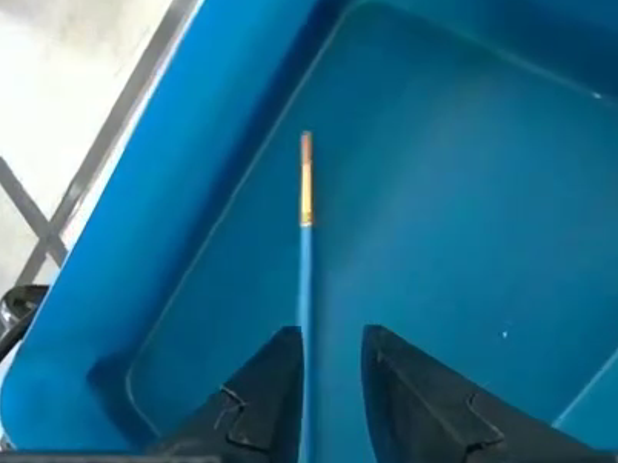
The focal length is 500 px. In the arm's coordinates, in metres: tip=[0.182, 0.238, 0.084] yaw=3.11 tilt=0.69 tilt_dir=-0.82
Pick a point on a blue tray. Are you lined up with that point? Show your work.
Blue tray: at (529, 206)
Going straight down, the gripper lands at: (442, 331)
Error right in the image ≈ 0.034 m
Error up in the image ≈ 0.045 m
Image right, in the arm's axes = (cos(yaw), sin(yaw)) = (cos(3.11), sin(3.11)) = (-1.000, 0.032)
Image up, in the arm's axes = (-sin(yaw), cos(yaw)) = (-0.032, -1.000)
Move = error right × image right + error up × image up = 0.034 × (-1.000, 0.032) + 0.045 × (-0.032, -1.000) = (-0.035, -0.044) m
Target = tip + move = (0.182, 0.238) + (-0.035, -0.044) = (0.147, 0.194) m
Length of the move = √((-0.035)² + (-0.044)²) = 0.056 m
Lined up (within 0.02 m)? 0.056 ≥ 0.02, so no
